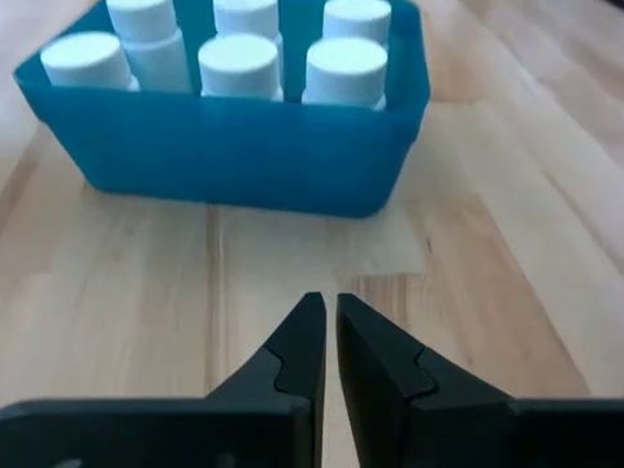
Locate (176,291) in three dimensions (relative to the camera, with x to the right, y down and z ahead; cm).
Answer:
(-5.5, 2.3, 16.7)

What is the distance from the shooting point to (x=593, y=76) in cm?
29.7

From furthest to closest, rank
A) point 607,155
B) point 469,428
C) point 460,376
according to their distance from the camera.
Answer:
point 607,155, point 460,376, point 469,428

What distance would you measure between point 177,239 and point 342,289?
0.076 meters

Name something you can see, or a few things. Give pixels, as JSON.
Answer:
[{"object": "table", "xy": [330, 312]}]

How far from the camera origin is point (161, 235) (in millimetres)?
187

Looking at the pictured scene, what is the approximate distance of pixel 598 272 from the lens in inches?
7.13

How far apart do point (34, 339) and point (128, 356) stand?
0.038 m

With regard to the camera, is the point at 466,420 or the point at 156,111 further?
the point at 156,111

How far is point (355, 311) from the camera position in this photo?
93 millimetres

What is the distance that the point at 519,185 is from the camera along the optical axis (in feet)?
0.717

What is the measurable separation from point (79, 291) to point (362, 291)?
0.376ft

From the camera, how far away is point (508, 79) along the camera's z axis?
292mm

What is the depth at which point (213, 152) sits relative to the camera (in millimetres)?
175

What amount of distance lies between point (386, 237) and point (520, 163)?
0.314 ft

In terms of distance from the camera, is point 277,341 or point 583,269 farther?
point 583,269

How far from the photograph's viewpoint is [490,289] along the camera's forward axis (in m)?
0.174

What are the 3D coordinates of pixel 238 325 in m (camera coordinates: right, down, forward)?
(-0.028, 0.035, 0.158)
